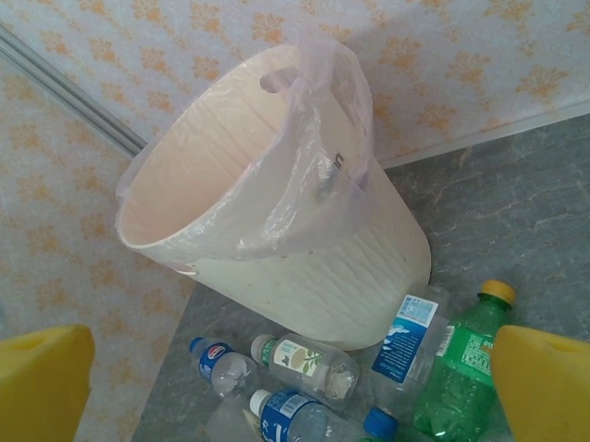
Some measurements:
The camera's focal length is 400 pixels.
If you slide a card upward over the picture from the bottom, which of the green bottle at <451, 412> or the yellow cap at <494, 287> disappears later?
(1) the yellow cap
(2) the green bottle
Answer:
(1) the yellow cap
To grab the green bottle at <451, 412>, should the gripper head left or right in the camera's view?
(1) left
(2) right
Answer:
(2) right
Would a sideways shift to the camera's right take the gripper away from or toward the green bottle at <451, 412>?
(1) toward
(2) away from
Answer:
(1) toward
